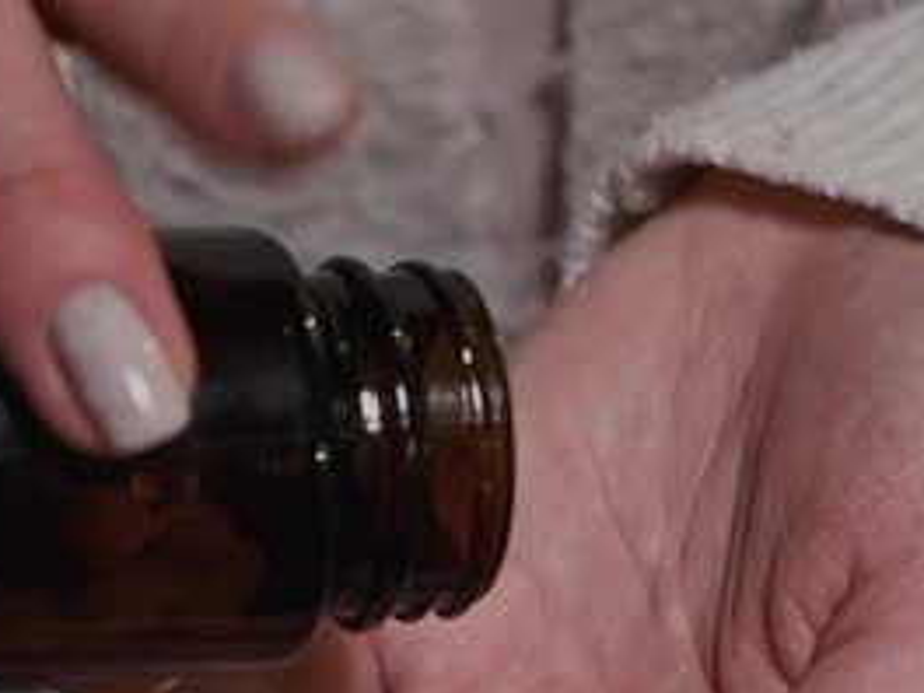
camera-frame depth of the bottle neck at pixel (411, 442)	0.365 meters
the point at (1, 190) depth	0.341 meters
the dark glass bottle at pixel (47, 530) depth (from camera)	0.348 meters
